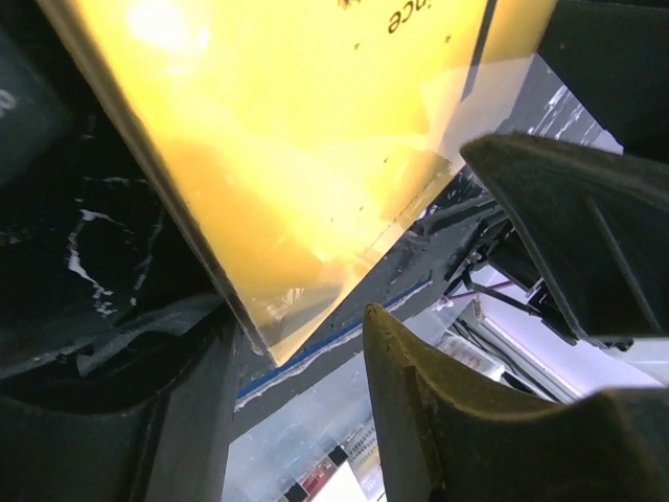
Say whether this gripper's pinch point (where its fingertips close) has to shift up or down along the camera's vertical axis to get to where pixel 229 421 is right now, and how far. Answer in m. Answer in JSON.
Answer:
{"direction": "down", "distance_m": 0.027}

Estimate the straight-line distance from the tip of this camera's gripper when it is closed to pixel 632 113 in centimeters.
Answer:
15.3

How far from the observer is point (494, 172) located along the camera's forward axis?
13.8cm

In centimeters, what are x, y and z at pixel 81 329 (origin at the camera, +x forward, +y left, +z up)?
(10.6, 6.2, -1.9)

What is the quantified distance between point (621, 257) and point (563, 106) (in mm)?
242

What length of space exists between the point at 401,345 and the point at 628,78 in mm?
147

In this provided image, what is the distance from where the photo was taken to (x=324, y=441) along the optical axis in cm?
59.7

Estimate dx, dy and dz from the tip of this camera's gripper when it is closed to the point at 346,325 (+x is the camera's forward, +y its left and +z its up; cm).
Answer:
(14.7, -1.9, -3.0)

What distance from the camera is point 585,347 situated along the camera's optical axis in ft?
2.448

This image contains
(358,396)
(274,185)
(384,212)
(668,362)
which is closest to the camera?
(274,185)

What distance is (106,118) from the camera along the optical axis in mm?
76

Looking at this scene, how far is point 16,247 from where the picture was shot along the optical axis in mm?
79

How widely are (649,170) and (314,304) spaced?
9.9 cm

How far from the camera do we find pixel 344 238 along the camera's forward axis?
0.424ft

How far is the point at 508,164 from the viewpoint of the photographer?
13.3 centimetres

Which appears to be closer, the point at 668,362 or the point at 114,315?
the point at 114,315

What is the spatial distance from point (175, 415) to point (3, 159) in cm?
4.5

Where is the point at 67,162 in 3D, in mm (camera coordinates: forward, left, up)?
(76, 47, 15)

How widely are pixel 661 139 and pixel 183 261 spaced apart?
0.190 meters

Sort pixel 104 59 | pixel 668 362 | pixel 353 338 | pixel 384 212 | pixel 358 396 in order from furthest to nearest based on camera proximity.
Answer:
pixel 358 396 > pixel 668 362 > pixel 353 338 > pixel 384 212 > pixel 104 59

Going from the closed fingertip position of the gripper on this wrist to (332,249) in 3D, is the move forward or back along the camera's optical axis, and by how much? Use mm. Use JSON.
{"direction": "back", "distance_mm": 21}

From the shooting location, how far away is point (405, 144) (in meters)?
0.126

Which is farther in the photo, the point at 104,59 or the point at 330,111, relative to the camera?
the point at 330,111

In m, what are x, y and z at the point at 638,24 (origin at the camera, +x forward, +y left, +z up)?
(0.158, -0.103, 0.077)

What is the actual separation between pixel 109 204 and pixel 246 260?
0.098 ft

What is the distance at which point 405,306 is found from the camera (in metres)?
0.390

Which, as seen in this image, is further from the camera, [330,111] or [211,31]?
[330,111]
